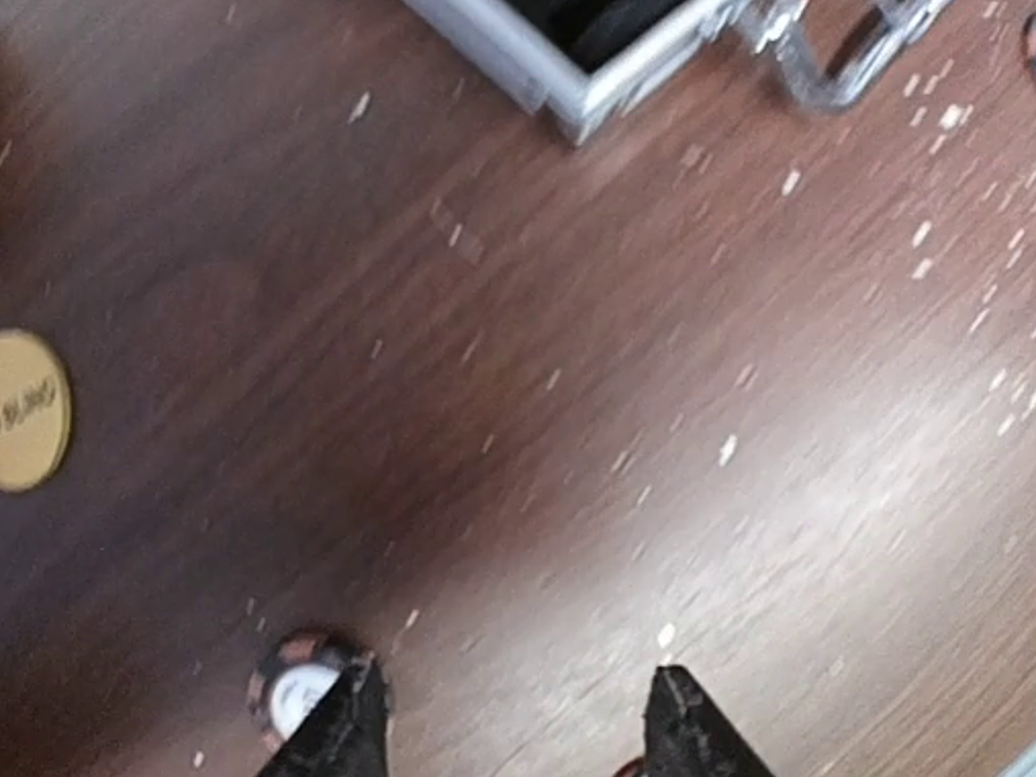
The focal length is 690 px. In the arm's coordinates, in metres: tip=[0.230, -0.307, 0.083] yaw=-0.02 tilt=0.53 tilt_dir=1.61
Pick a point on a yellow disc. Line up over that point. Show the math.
Yellow disc: pixel (15, 399)
Going straight down, the gripper lands at: (525, 584)
Error right in the picture ≈ -0.155 m
Error up in the picture ≈ 0.044 m
Picture right, in the arm's axes = (cos(yaw), sin(yaw)) = (cos(-0.02), sin(-0.02)) = (1.000, -0.020)
Picture up, in the arm's axes = (-sin(yaw), cos(yaw)) = (0.020, 1.000)
Move = error right · picture right + error up · picture up = -0.155 · (1.000, -0.020) + 0.044 · (0.020, 1.000) = (-0.154, 0.047) m
Goal = tip + move = (0.230, -0.307) + (-0.154, 0.047) = (0.076, -0.260) m
Distance to move = √((-0.154)² + 0.047²) = 0.161 m
Lined up before moving (within 0.02 m)? 0.161 ≥ 0.02, so no
